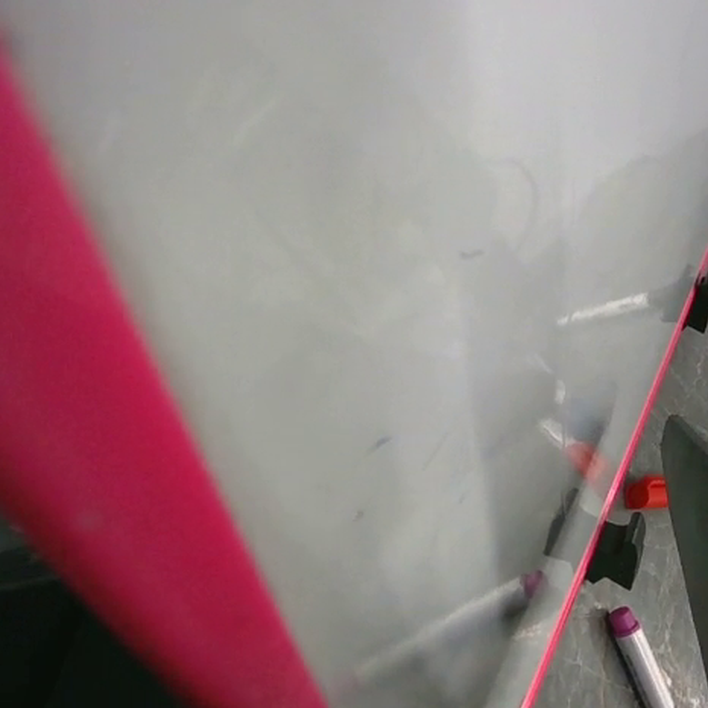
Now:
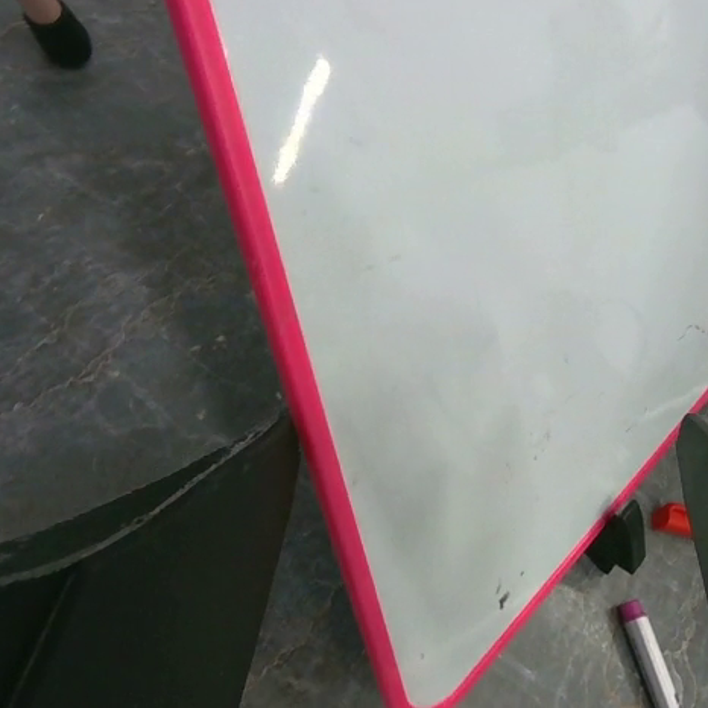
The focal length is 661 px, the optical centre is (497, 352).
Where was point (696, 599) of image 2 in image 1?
[672, 578]
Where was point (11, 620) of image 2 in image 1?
on the gripper
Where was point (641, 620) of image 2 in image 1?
[636, 635]
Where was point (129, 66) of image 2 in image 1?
out of view
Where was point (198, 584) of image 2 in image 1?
on the gripper
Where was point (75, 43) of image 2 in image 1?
out of view
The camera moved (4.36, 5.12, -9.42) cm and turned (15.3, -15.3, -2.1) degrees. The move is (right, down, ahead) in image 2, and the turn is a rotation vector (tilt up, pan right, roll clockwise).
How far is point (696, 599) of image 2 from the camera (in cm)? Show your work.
Same point in image 1: (672, 578)
Lens distortion: small
With the camera's turn undone = (672, 578) rotated by (-15.3, 15.3, 2.1) degrees = (914, 862)
Shift in y = 862 − 599 = 263 px
Pixels from centre = 862 − 352 = 510 px
Depth = (focal length × move down − pixels from centre × move ahead) / shift = (661 × 5.12 − 510 × (-9.42)) / 263 = (3384.32 − (-4804.2)) / 263 = 8188.52 / 263 = 31.1 cm
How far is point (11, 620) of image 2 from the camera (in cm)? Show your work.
Same point in image 1: it moves with the camera, so can't triangulate
Depth ≈ 6.3 cm
